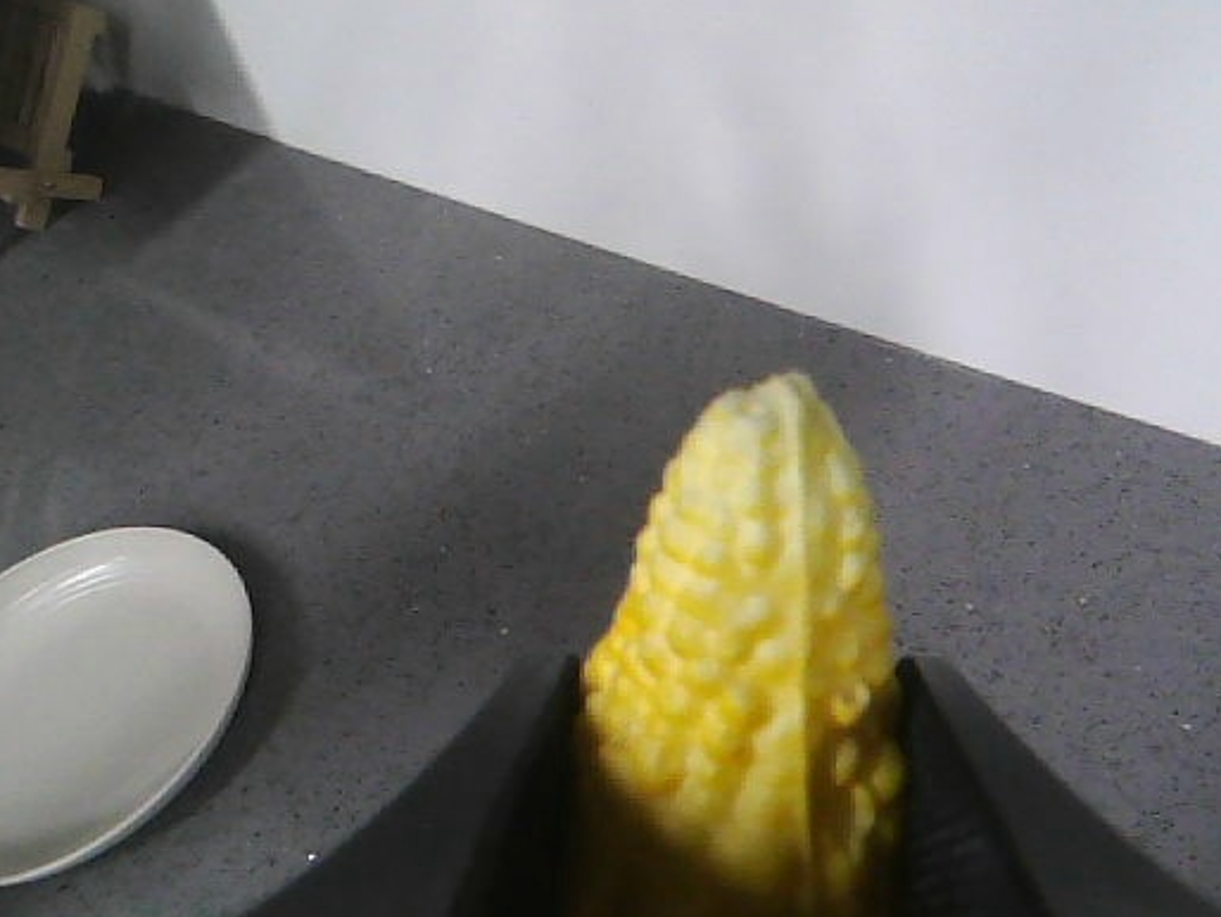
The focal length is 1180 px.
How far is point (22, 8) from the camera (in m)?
0.911
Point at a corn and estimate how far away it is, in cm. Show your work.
Location: (737, 754)
Edge pixels: (583, 715), (894, 715)
Size in pixels = 894 - 583 = 311 px
Actual size ≈ 2.9 cm
Depth = focal length * actual size / size in pixels = 1180 * 2.9 / 311 = 11.0 cm
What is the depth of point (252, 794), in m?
0.562
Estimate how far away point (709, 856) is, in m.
0.102
